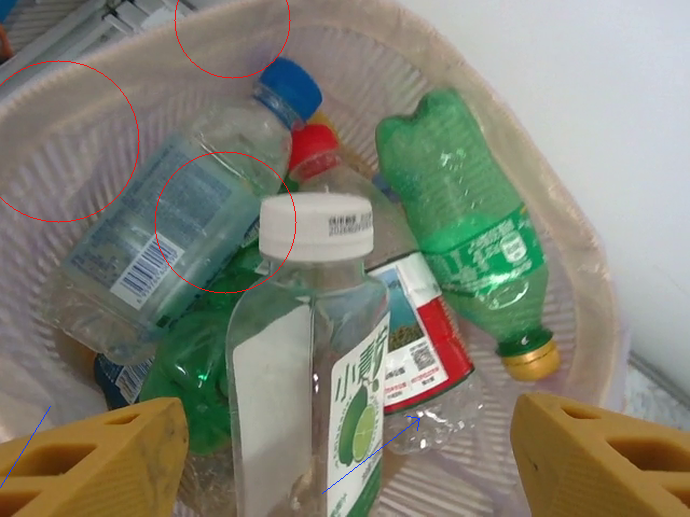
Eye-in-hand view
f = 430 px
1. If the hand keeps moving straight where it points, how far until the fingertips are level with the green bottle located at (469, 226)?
125 millimeters
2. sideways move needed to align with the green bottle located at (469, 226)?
60 millimeters to the right
